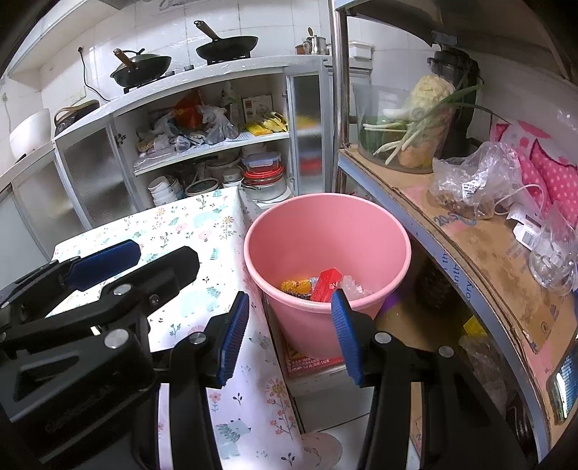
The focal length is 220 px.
(1) For this image, determine the depth of the point at [354, 200]. Report lengths in cm.
Solution: 35.8 cm
(2) Let me know the depth of the point at [342, 119]. Report lengths in cm.
Solution: 44.6 cm
(3) What's the camera's distance to the point at [260, 130]? Report lengths in cm.
Solution: 94.9 cm
(4) Tell which is farther away: the point at [202, 195] or the point at [134, 77].
Solution: The point at [134, 77]
(5) Who is nearer to the camera, the point at [385, 266] or the point at [141, 129]?
Solution: The point at [385, 266]
